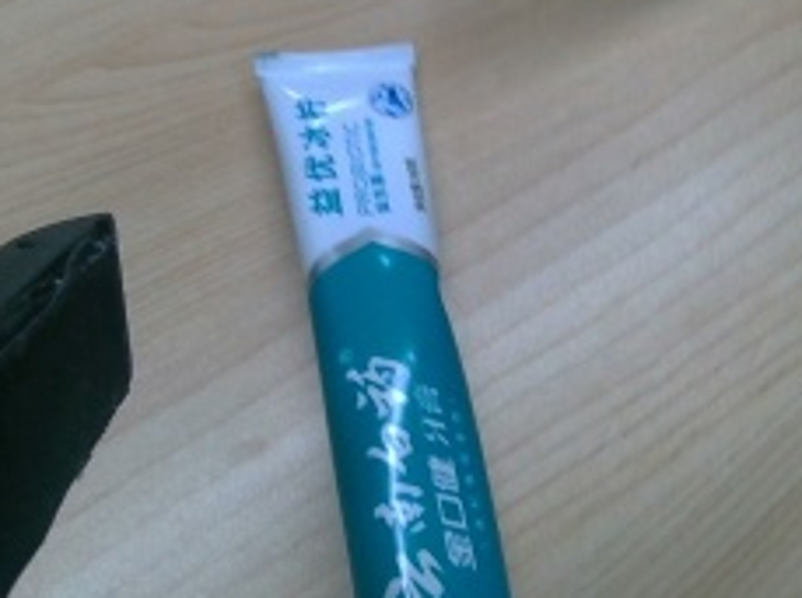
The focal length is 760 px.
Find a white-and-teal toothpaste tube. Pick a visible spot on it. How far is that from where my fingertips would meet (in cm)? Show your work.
Where the fingertips would meet: pixel (454, 250), depth ~ 11.4 cm
White-and-teal toothpaste tube: pixel (341, 96), depth ~ 20.8 cm
Forward = object depth - fingertip depth = 20.8 - 11.4 = 9.4 cm
Right of the fingertips ~ -2.3 cm
Down from the fingertips ~ -3.6 cm
Total distance = sqrt(forward**2 + right**2 + down**2) = sqrt(9.4**2 + (-2.3)**2 + (-3.6)**2) = 10.3 cm
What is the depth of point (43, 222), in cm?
20.7
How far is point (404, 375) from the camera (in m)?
0.164
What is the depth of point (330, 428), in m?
0.164
